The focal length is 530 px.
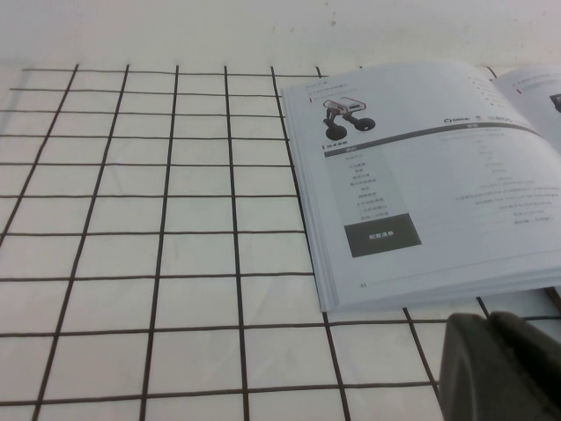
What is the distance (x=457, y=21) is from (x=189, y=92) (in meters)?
0.286

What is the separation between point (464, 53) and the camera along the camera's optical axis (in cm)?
57.8

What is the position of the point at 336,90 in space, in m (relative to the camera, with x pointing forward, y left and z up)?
(0.476, -0.050, 0.107)

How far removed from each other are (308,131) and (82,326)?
0.238 metres

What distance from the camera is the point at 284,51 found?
530 millimetres

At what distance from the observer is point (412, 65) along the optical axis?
0.487 m

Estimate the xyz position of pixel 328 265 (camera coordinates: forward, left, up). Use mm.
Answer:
(330, -30, -34)

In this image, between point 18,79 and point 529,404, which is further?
point 18,79

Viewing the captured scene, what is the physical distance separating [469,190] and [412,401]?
148mm

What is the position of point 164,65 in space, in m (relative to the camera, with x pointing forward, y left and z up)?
(0.515, 0.112, 0.139)

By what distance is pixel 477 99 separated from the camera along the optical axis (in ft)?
1.430

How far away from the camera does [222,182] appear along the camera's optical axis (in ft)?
1.268

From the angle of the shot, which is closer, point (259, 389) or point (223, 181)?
point (259, 389)

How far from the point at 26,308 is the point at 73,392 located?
6.1cm

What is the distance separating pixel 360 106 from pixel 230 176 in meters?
0.134

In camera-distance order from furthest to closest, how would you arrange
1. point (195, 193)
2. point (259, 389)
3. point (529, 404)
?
point (195, 193)
point (259, 389)
point (529, 404)

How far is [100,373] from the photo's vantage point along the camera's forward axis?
26.1 cm

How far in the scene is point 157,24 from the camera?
1.618ft

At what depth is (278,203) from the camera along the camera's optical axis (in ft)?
1.231

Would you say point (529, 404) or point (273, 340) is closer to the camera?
point (529, 404)

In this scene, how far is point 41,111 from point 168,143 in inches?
4.33

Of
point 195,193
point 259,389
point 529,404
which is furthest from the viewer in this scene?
point 195,193

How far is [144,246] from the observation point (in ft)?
1.083
